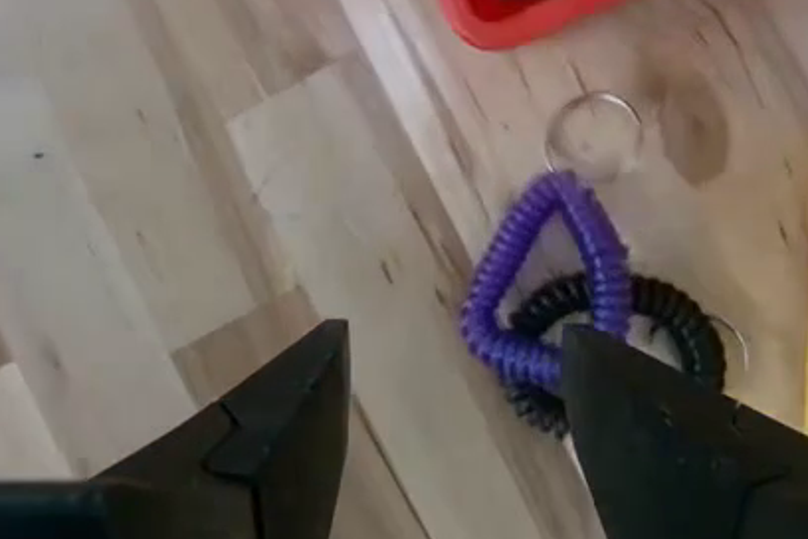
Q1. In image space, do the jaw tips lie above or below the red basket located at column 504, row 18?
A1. Below.

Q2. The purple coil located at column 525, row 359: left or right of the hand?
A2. Right.

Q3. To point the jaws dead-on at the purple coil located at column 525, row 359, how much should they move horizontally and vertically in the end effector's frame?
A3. Right 0.7 in, down 0.8 in.

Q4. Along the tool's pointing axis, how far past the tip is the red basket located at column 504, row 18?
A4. 0.8 in.

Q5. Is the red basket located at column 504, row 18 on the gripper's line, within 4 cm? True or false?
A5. False.

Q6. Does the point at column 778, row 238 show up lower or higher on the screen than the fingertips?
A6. Higher.

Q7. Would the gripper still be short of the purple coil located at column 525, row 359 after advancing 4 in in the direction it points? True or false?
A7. False.

